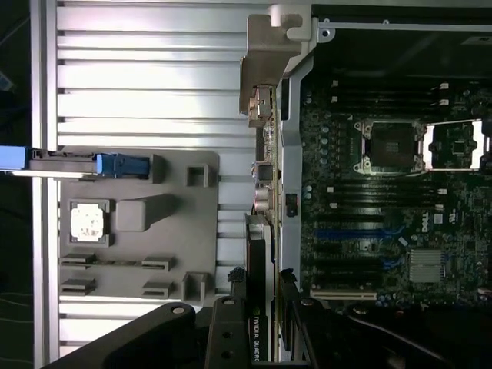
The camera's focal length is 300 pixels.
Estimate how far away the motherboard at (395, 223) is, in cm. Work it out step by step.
Actual size ≈ 30.4 cm
Edges: (395, 79), (395, 304)
Apparent size = 304 − 79 = 225 px
Depth = focal length × actual size ÷ apparent size = 300 × 30.4 ÷ 225 = 40.5 cm
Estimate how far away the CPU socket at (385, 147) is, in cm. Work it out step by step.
Actual size ≈ 8.2 cm
Edges: (360, 147), (422, 147)
Apparent size = 422 − 360 = 62 px
Depth = focal length × actual size ÷ apparent size = 300 × 8.2 ÷ 62 = 39.7 cm
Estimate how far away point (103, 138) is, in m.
0.42
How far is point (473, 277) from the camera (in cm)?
40.9
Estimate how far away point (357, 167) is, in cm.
40.3
